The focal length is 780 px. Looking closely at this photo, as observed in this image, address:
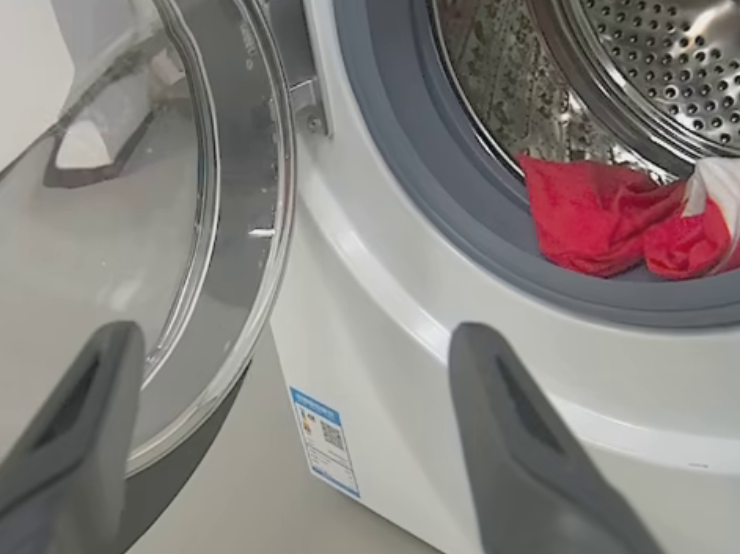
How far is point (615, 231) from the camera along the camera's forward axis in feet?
1.447

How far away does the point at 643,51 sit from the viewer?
654 mm

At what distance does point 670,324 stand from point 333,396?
0.972ft

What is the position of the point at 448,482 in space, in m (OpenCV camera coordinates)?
(0.055, 0.149, 0.581)

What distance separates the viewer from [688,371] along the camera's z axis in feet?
1.379

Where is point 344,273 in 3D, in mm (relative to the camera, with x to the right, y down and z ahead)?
(-18, -2, 545)

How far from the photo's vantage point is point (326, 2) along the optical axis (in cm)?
45.5

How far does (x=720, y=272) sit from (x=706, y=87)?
0.316 meters

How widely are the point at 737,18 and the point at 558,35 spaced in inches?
5.22

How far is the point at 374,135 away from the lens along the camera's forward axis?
0.478 m

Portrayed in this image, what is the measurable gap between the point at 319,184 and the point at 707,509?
296 millimetres

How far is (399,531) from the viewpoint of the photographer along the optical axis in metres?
0.699

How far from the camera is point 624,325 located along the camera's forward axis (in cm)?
43.7

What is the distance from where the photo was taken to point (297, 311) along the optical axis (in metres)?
0.607

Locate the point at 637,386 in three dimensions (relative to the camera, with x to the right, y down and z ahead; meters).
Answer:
(0.144, 0.060, 0.446)

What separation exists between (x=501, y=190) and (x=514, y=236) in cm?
4.1

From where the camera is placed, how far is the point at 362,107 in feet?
1.546

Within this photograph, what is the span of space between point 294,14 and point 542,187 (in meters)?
0.185
